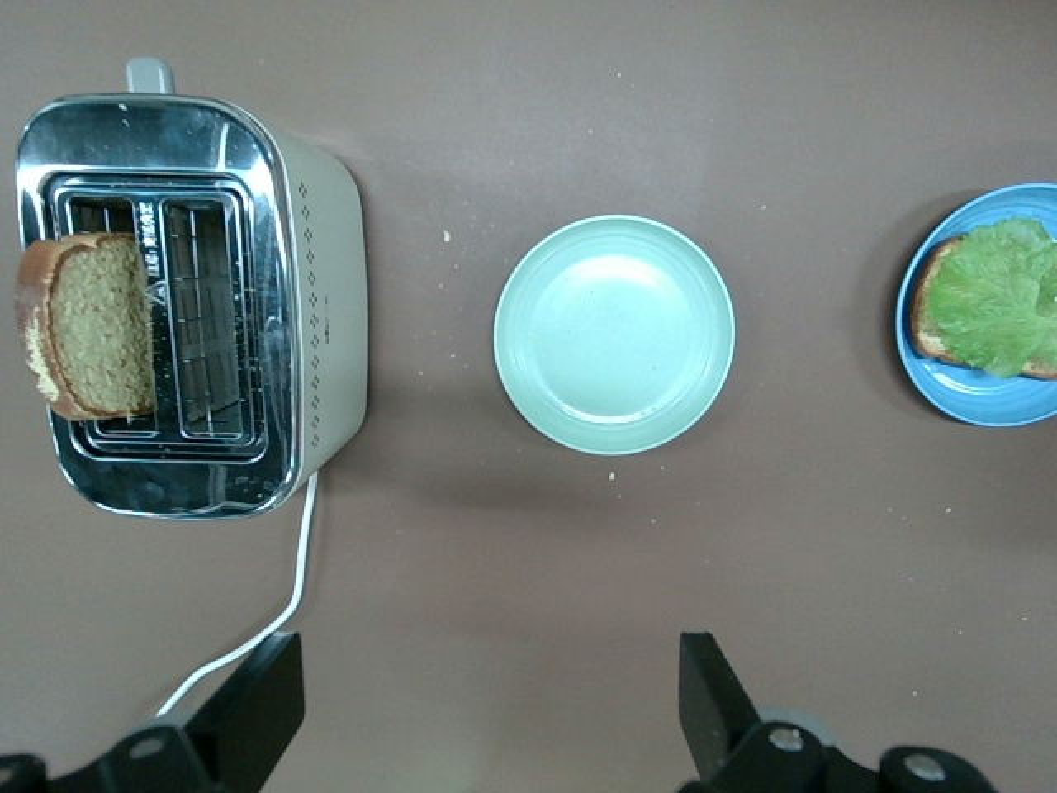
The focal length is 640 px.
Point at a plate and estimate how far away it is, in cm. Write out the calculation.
Pixel: (615, 314)
Edge pixels: (494, 334), (734, 334)
Apparent size = 734 − 494 = 240 px
True size ≈ 19.9 cm
Distance = focal length × true size / apparent size = 640 × 19.9 / 240 = 53.1 cm
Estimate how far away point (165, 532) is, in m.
0.595
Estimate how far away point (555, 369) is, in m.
0.553
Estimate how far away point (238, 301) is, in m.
0.368
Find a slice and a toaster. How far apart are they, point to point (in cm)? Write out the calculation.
Slice: at (83, 309), depth ≈ 34.6 cm
Toaster: at (243, 218), depth ≈ 35.8 cm
Gap across the image ≈ 9.8 cm
Depth gap = 35.8 − 34.6 = 1.2 cm
Distance = √(gap across the image² + depth gap²) = √(9.8² + 1.2²) = 9.9 cm
